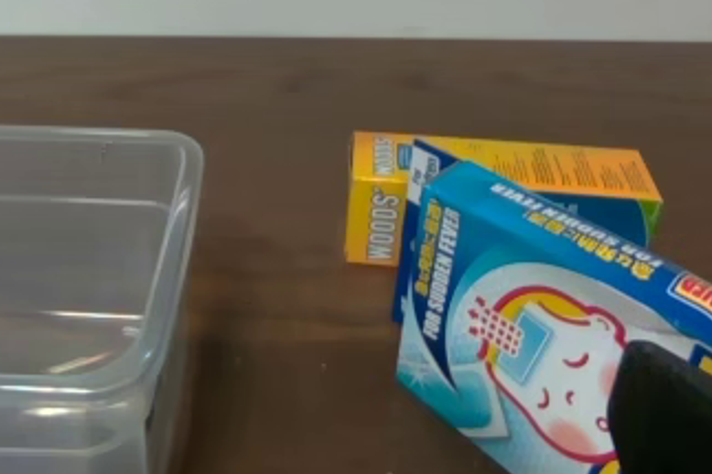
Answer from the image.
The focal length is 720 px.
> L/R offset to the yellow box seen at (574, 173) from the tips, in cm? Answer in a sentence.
Measured left/right from the fingertips, the yellow box seen at (574, 173) sits 14.8 cm right.
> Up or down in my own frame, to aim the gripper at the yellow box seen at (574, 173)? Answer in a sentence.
To aim directly at the yellow box seen at (574, 173), the end effector must shift, in its own frame, down.
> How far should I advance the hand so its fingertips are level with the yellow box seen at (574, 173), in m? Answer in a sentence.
In the gripper's forward direction, the gap from the tips to the yellow box seen at (574, 173) measures 0.226 m.
